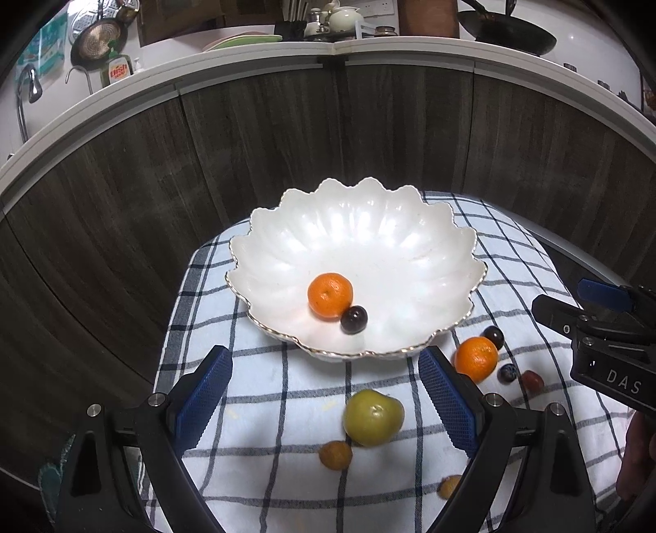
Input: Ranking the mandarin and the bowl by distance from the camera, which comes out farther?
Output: the bowl
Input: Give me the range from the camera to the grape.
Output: 9.4 inches
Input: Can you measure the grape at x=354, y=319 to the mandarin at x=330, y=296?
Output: 1.2 inches
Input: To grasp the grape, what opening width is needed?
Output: 1.1 inches
